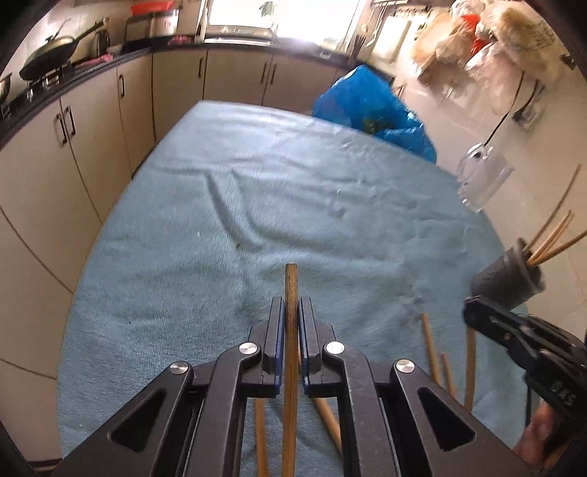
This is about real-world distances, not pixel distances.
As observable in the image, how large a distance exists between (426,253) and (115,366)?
335 mm

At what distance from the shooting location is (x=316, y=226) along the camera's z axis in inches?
8.83

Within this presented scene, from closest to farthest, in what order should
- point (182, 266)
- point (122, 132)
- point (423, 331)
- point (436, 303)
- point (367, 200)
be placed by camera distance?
point (182, 266) < point (423, 331) < point (436, 303) < point (367, 200) < point (122, 132)

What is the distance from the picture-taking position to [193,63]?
0.87 m

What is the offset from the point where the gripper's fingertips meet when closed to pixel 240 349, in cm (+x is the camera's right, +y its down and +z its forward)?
(-2.0, 0.5, -5.2)

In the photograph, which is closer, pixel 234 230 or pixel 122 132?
pixel 234 230

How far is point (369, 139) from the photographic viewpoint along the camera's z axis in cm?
41.3

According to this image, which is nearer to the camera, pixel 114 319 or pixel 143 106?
pixel 114 319

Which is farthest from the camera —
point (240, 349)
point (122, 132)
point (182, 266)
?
point (122, 132)

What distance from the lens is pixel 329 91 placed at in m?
0.51

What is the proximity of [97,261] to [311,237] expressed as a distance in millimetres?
199

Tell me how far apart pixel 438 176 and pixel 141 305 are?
57.6 cm

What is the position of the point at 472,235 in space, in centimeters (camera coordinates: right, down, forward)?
(34.1, -1.9, 32.4)

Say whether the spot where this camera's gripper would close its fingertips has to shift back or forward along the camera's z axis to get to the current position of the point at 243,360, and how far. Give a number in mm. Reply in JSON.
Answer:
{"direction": "back", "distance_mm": 57}

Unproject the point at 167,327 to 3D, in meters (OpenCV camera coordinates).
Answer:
(-0.086, 0.056, 0.132)

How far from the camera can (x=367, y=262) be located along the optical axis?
21.5 centimetres

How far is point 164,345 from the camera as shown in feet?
0.41

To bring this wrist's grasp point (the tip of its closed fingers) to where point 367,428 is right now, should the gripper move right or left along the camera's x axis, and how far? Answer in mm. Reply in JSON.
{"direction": "right", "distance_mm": 21}

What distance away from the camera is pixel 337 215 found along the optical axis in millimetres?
243

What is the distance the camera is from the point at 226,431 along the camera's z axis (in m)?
0.04

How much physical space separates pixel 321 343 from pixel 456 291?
0.813 feet

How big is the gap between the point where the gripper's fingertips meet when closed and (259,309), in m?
0.04

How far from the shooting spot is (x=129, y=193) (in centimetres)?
18.5

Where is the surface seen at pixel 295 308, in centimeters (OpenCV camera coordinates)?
(0.2, 3.5, 12.2)

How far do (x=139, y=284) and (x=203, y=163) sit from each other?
0.16m

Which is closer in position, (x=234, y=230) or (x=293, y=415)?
(x=293, y=415)
